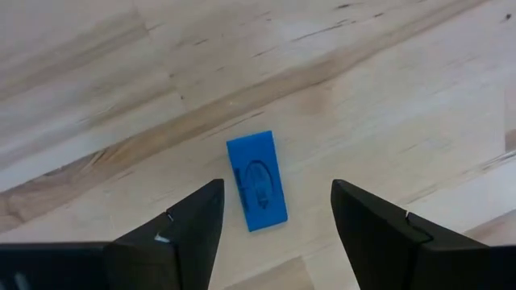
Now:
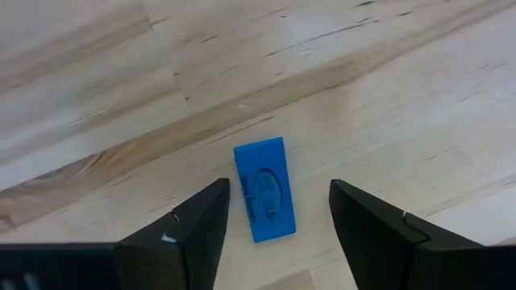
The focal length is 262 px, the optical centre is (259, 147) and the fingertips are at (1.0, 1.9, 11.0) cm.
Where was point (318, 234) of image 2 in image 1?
[309, 221]
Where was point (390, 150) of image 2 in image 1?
[373, 140]
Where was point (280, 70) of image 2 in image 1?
[267, 69]
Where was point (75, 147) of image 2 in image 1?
[82, 145]
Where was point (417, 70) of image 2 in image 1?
[394, 65]
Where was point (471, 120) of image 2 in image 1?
[447, 110]
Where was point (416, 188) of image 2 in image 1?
[399, 176]
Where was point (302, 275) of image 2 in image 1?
[295, 261]
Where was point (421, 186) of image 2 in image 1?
[404, 174]
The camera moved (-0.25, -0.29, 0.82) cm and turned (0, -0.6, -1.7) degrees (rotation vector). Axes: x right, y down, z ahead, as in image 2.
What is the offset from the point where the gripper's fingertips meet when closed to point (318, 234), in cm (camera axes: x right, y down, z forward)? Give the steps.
Same point in image 1: (309, 221)
Lens distortion: small, but there's too little parallax to triangulate reliably
Depth ≈ 12.5 cm
Right of the camera = (x - centre x) * depth / focal length = (318 - 259) * 12.5 / 262 = 2.8 cm
Down from the camera = (y - centre y) * depth / focal length = (234 - 147) * 12.5 / 262 = 4.2 cm
From the fingertips = (right, down, depth) - fingertips = (2.8, 4.2, 12.5) - (1.0, 1.9, 11.0) = (1.8, 2.3, 1.5) cm
Is that point where the fingertips would close? no
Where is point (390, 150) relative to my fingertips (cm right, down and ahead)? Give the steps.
Same point in image 1: (373, 140)
Lens distortion: small
Without the rotation = (373, 140) rotated by (0, 0.6, 1.7) degrees = (376, 143)
Parallax in x = 376 - 390 = -14 px
Pixels from centre = 376 - 259 = 117 px
Depth = (focal length * move right - pixels from centre * move ahead) / parallax = (262 * (-0.25) - 117 * 0.82) / (-14) = (-65.5 - 95.94) / (-14) = -161.44 / (-14) = 11.5 cm
Right of the camera = (x - centre x) * depth / focal length = (390 - 259) * 11.5 / 262 = 5.8 cm
Down from the camera = (y - centre y) * depth / focal length = (150 - 147) * 11.5 / 262 = 0.1 cm
From the fingertips = (right, down, depth) - fingertips = (5.8, 0.1, 11.5) - (1.0, 1.9, 11.0) = (4.8, -1.8, 0.5) cm
Is that point where the fingertips would close? maybe
